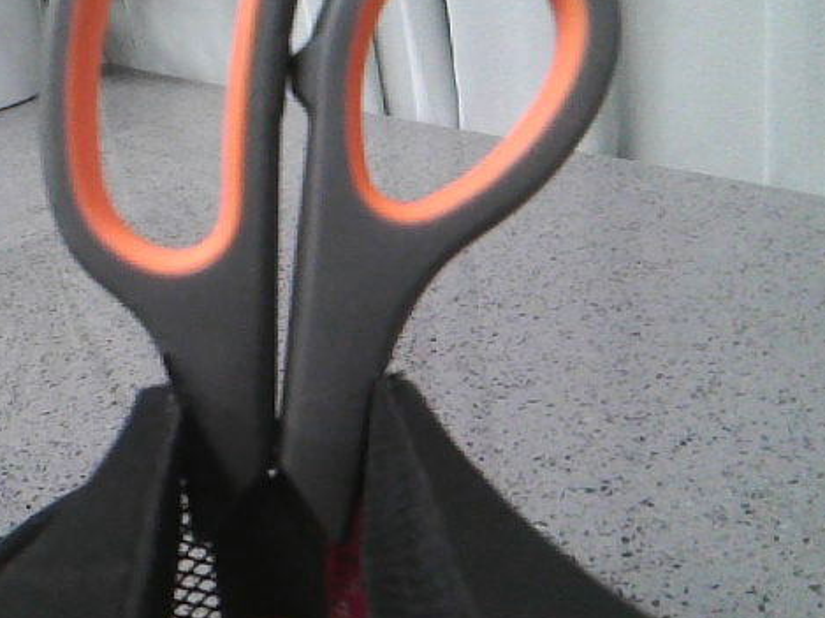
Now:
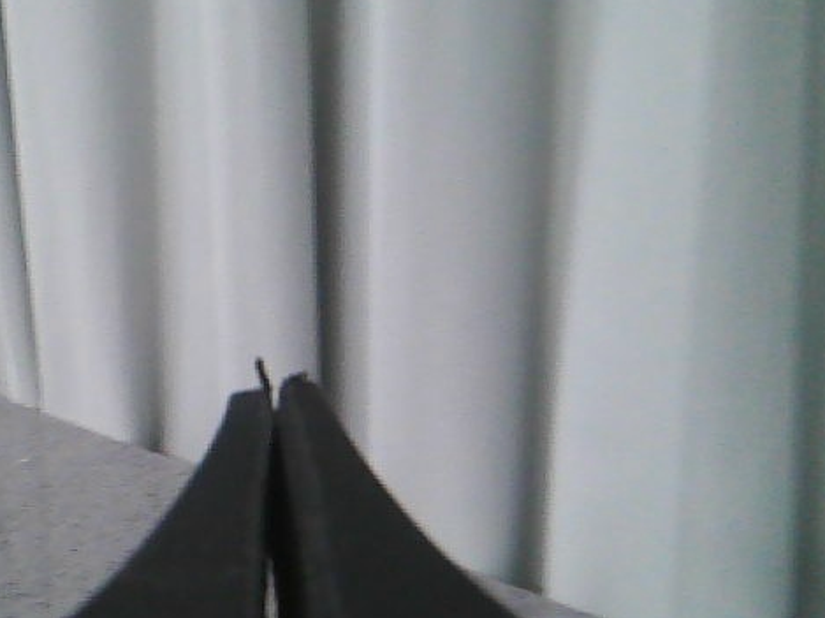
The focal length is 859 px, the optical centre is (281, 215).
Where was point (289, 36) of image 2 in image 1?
out of view
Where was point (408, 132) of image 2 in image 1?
out of view
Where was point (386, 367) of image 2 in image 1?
out of view
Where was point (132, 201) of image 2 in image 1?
out of view
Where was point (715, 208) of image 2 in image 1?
out of view
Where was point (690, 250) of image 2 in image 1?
out of view
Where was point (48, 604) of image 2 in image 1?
[519, 312]
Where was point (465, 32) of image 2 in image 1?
out of view
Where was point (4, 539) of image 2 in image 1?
hidden
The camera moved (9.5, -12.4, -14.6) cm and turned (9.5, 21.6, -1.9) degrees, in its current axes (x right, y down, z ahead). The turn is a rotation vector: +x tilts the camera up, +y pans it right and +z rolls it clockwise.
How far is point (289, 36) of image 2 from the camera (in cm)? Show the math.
Match in image 1: out of view, so can't triangulate
Estimated depth ≈ 52.2 cm
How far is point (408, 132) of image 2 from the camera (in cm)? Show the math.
Match in image 1: out of view, so can't triangulate
Estimated depth ≈ 48.2 cm
